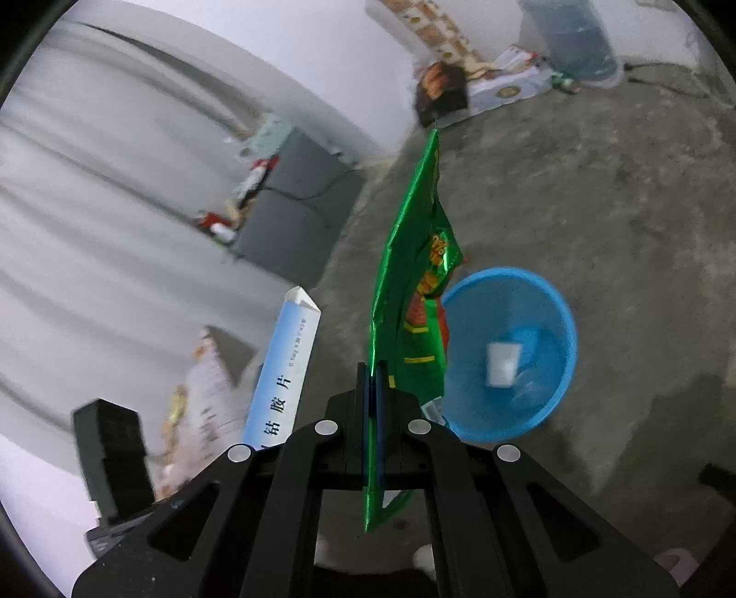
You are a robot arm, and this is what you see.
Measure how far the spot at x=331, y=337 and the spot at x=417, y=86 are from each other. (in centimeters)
About 101.1 cm.

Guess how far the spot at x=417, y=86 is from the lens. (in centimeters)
About 84.1 cm.

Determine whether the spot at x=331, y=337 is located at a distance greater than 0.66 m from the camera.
Yes.

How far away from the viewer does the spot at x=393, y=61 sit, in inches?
About 38.4 in.

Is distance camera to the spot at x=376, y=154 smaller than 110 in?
Yes.

